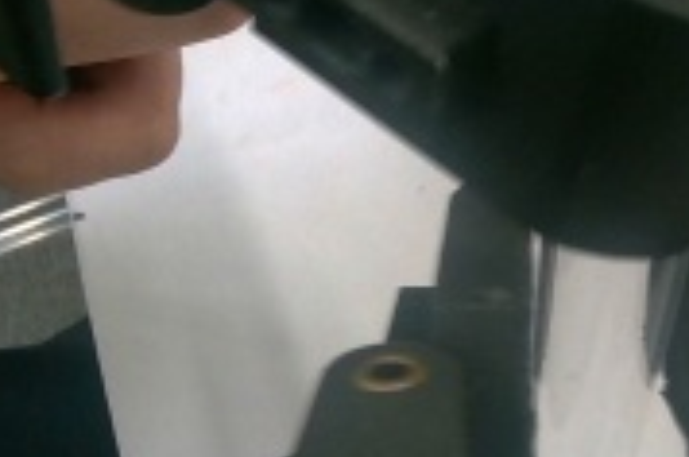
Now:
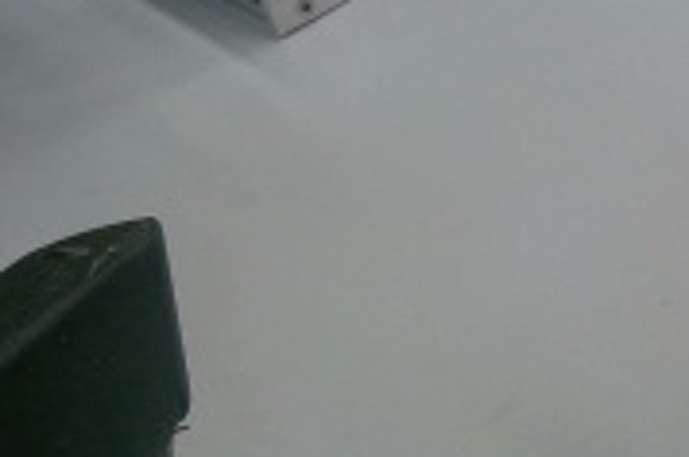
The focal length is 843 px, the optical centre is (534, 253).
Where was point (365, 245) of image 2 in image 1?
out of view
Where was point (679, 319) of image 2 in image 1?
out of view
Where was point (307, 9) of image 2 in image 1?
out of view
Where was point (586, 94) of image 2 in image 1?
out of view
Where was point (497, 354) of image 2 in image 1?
out of view
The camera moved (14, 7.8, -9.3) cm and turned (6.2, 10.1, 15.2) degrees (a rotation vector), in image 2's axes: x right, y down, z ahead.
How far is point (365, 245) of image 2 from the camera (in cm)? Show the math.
Same point in image 1: out of view, so can't triangulate
Depth ≈ 26.5 cm
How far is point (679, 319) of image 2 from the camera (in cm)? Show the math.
Same point in image 1: out of view, so can't triangulate
Depth ≈ 23.0 cm
